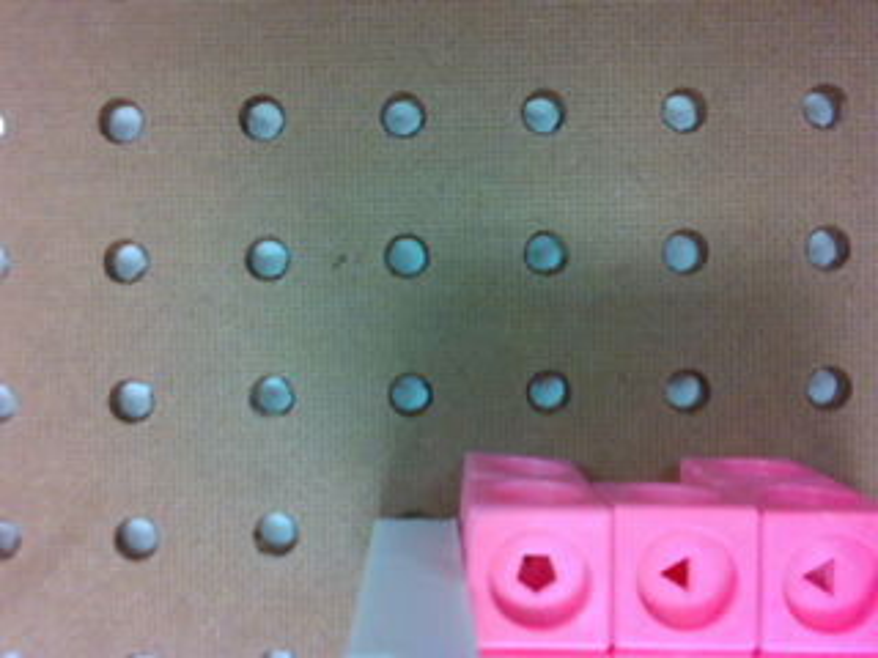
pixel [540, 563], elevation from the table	3cm
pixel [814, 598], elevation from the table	3cm
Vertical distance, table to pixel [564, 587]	4cm
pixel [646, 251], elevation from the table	0cm
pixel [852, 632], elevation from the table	4cm
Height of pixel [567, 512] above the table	3cm
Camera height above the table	15cm
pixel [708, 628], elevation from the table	4cm
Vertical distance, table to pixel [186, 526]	0cm
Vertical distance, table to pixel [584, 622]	4cm
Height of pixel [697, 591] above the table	3cm
